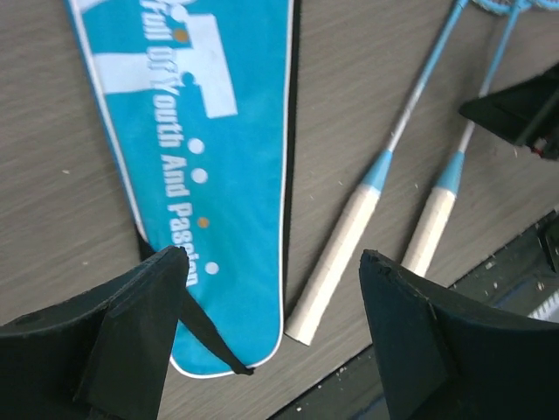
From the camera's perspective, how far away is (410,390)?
0.093 m

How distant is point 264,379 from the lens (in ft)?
1.083

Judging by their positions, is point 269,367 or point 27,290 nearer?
point 27,290

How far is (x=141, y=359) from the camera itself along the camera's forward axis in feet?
0.324

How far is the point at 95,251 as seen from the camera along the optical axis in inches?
10.77

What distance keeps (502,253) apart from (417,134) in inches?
7.74

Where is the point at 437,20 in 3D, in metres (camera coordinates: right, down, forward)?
(0.171, -0.209, 0.371)

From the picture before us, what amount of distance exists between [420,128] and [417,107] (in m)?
0.023

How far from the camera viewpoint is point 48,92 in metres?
0.256

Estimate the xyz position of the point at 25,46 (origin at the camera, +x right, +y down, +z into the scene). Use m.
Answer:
(-0.187, -0.121, 0.249)

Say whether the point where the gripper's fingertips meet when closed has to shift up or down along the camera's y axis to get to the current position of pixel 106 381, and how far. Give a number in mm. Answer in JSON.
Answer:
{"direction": "down", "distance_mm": 21}

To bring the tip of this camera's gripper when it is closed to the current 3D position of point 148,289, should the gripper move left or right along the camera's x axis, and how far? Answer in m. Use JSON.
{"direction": "left", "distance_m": 0.036}

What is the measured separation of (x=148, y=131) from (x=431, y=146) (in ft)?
0.966

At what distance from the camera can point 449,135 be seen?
387 millimetres

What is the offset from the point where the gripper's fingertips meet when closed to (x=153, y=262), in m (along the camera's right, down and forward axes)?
(-0.042, 0.000, -0.028)

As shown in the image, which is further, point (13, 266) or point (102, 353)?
point (13, 266)

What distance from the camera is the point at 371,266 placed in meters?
0.127

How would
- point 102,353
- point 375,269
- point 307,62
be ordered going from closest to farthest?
point 102,353, point 375,269, point 307,62

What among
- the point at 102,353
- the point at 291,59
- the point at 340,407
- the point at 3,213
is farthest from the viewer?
the point at 340,407

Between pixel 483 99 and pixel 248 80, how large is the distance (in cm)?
23.9

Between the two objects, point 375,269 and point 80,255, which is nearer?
point 375,269

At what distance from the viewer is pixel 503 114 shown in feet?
1.081

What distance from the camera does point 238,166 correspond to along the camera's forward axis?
11.40 inches

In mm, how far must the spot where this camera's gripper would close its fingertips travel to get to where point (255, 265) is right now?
151

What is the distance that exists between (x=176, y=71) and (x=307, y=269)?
0.210 meters

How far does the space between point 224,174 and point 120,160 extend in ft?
0.261

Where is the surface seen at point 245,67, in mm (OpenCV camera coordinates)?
(-29, -121, 287)
